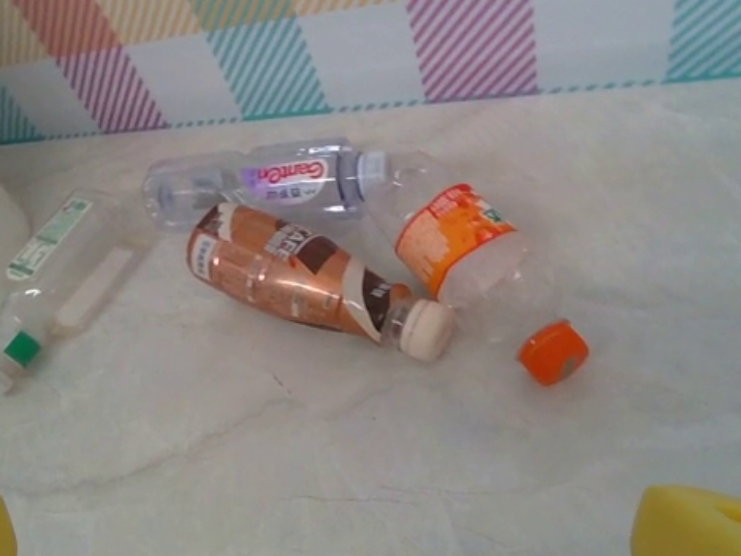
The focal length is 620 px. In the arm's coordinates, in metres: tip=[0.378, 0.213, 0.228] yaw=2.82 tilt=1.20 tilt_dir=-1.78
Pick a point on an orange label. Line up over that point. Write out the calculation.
Orange label: at (453, 246)
Where the gripper would land: below the picture
Error right in the picture ~ 0.029 m
Error up in the picture ~ 0.198 m
Picture right, in the arm's axes = (cos(yaw), sin(yaw)) = (cos(2.82), sin(2.82)) = (-0.949, 0.316)
Picture up, in the arm's axes = (-sin(yaw), cos(yaw)) = (-0.316, -0.949)
Move = error right * picture right + error up * picture up = 0.029 * (-0.949, 0.316) + 0.198 * (-0.316, -0.949) = (-0.090, -0.179) m
New position = tip + move = (0.378, 0.213) + (-0.090, -0.179) = (0.288, 0.034) m
Distance to move = sqrt((-0.090)**2 + (-0.179)**2) = 0.200 m
Lined up already (within 0.02 m)? 0.200 >= 0.02, so no
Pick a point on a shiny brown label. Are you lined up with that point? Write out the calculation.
Shiny brown label: at (287, 285)
Where the gripper would land: below the picture
Error right in the picture ~ -0.065 m
Error up in the picture ~ 0.200 m
Picture right, in the arm's axes = (cos(yaw), sin(yaw)) = (cos(2.82), sin(2.82)) = (-0.949, 0.316)
Picture up, in the arm's axes = (-sin(yaw), cos(yaw)) = (-0.316, -0.949)
Move = error right * picture right + error up * picture up = -0.065 * (-0.949, 0.316) + 0.200 * (-0.316, -0.949) = (-0.002, -0.210) m
New position = tip + move = (0.378, 0.213) + (-0.002, -0.210) = (0.376, 0.003) m
Distance to move = sqrt((-0.002)**2 + (-0.210)**2) = 0.210 m
Lined up (within 0.02 m)? 0.210 >= 0.02, so no
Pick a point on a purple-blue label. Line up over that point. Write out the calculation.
Purple-blue label: at (271, 182)
Where the gripper would land: below the picture
Error right in the picture ~ -0.077 m
Error up in the picture ~ 0.292 m
Picture right, in the arm's axes = (cos(yaw), sin(yaw)) = (cos(2.82), sin(2.82)) = (-0.949, 0.316)
Picture up, in the arm's axes = (-sin(yaw), cos(yaw)) = (-0.316, -0.949)
Move = error right * picture right + error up * picture up = -0.077 * (-0.949, 0.316) + 0.292 * (-0.316, -0.949) = (-0.019, -0.301) m
New position = tip + move = (0.378, 0.213) + (-0.019, -0.301) = (0.359, -0.088) m
Distance to move = sqrt((-0.019)**2 + (-0.301)**2) = 0.302 m
Lined up already (within 0.02 m)? 0.302 >= 0.02, so no
